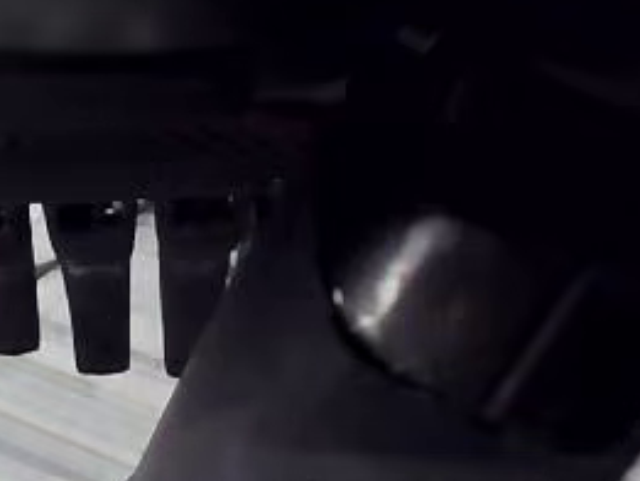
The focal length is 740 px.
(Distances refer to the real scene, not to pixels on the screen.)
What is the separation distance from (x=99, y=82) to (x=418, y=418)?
3.7 cm

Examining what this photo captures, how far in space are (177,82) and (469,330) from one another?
29mm

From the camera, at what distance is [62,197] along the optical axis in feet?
0.28

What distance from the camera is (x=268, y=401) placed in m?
0.07

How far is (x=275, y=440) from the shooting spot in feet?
0.22

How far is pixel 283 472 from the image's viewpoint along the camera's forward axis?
68 millimetres

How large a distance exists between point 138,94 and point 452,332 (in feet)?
0.10

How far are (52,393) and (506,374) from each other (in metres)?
0.70

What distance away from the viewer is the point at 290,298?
0.07 meters

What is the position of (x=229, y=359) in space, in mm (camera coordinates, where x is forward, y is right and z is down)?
(71, -9, 12)

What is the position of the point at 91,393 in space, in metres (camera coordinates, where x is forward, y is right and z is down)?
(0.685, -0.220, 0.147)

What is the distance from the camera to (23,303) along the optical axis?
5.67 inches

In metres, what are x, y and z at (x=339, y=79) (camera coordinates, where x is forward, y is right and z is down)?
(0.063, 0.001, -0.012)

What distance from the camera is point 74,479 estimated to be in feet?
2.11

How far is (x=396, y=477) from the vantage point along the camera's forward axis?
0.214ft

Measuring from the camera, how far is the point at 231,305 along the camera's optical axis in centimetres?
7.2

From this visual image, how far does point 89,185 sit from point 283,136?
2.5 cm
